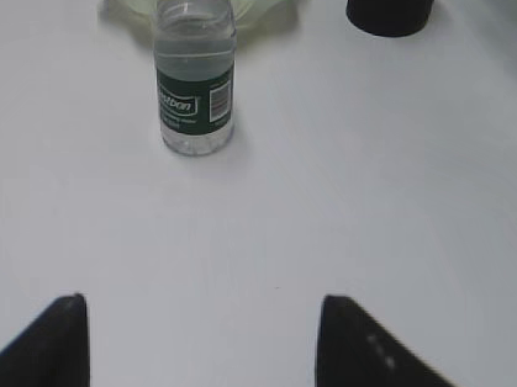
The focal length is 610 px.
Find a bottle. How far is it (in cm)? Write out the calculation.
Position in the image: (194, 16)
Edge pixels: (154, 36), (235, 36)
Apparent span = 235 - 154 = 81 px
Physical span ≈ 5.4 cm
Distance from the camera = focal length · physical span / apparent span = 610 · 5.4 / 81 = 40.7 cm
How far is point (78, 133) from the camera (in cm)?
49.7
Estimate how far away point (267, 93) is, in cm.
52.7
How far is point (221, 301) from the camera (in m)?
0.393
